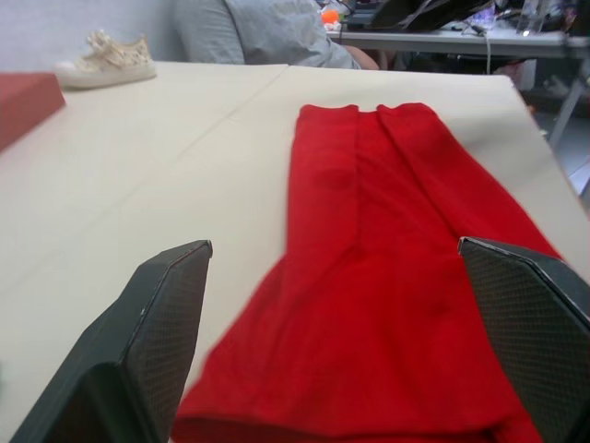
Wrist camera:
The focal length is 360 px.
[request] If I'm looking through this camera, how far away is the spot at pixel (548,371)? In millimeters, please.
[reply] 66 mm
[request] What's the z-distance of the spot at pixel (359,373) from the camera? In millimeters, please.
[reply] 180 mm
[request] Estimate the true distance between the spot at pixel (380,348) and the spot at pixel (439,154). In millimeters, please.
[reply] 248 mm
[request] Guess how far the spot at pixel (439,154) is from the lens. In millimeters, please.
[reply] 371 mm
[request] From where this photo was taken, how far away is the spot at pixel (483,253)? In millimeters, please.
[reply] 88 mm
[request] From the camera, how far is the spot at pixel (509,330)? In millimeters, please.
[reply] 78 mm
